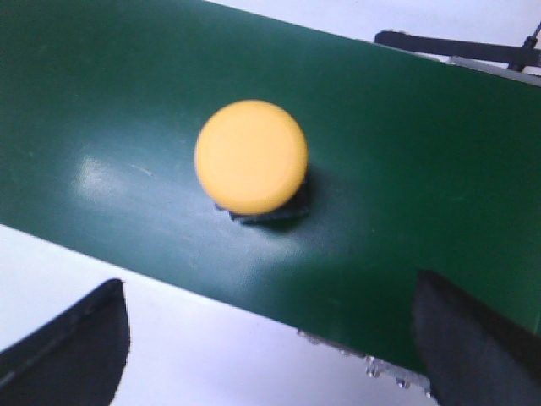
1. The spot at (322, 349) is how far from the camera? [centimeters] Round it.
Close to 26 centimeters.
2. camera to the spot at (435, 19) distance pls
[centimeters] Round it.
It's roughly 29 centimeters from the lens.
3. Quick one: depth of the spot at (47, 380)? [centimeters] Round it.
Depth: 8 centimeters.
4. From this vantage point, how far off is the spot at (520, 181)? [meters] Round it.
Roughly 0.20 meters.
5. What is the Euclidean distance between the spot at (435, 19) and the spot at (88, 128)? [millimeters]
My estimate is 238 millimeters.
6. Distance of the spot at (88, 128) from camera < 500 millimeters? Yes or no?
yes
